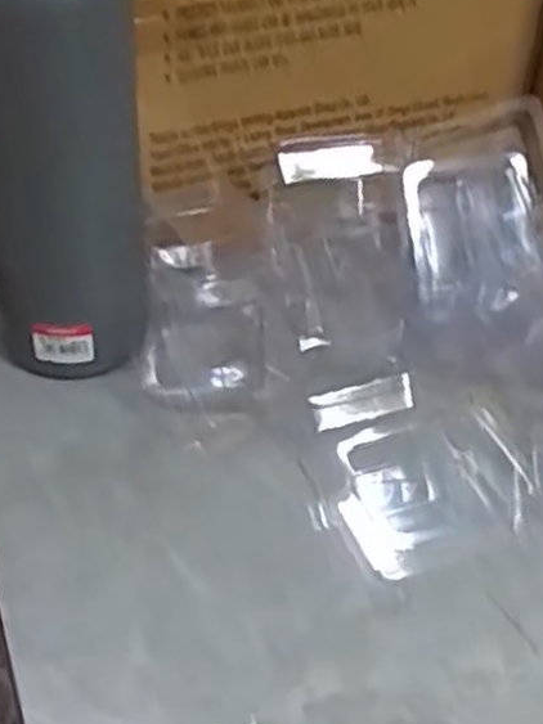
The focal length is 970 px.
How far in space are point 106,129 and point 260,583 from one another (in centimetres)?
22.9

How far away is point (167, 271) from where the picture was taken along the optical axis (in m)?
0.594

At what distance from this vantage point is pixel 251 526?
477mm

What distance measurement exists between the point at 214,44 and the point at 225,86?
27 millimetres

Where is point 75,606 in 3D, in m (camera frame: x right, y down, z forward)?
(-0.090, 0.113, 0.434)

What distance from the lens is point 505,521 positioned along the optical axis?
48.9 centimetres

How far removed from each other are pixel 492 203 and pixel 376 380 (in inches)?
5.11

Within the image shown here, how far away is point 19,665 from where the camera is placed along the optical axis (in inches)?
15.74

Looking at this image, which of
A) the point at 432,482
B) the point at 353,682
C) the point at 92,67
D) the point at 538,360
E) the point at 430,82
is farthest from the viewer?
the point at 430,82

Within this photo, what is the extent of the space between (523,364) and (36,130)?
11.25 inches

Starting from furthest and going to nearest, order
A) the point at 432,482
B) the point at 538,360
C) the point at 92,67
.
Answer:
the point at 538,360 → the point at 432,482 → the point at 92,67

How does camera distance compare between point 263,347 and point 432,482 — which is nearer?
point 432,482

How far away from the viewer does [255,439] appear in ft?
1.711

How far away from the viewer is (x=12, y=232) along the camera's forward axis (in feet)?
1.795

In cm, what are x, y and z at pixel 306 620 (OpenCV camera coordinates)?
(1.6, 12.0, 43.8)

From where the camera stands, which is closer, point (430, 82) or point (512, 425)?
point (512, 425)

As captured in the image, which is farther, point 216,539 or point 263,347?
point 263,347

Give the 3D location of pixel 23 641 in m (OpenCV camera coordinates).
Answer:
(-0.108, 0.122, 0.409)

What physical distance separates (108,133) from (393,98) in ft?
0.710

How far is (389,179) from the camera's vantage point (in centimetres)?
58.6

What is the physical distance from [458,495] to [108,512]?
0.179 meters

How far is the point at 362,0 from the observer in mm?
584

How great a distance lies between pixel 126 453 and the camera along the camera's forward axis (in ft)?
1.680
